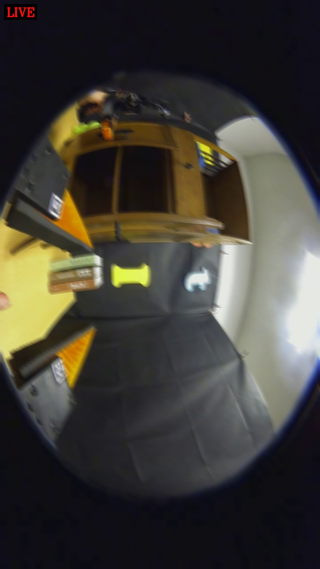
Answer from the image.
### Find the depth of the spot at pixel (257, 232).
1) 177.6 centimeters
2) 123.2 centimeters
1

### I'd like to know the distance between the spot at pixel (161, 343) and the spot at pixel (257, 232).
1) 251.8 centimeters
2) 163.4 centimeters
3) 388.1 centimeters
1

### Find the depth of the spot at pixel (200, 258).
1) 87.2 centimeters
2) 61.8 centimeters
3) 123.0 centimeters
3

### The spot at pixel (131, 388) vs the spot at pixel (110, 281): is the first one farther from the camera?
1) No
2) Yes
1

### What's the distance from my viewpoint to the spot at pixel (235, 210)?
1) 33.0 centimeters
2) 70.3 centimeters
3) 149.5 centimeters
2

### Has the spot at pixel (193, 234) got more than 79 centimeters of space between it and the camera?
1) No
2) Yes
1

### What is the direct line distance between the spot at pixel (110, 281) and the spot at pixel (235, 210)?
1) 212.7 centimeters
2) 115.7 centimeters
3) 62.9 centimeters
2

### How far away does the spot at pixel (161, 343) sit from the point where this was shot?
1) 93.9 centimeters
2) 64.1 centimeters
1

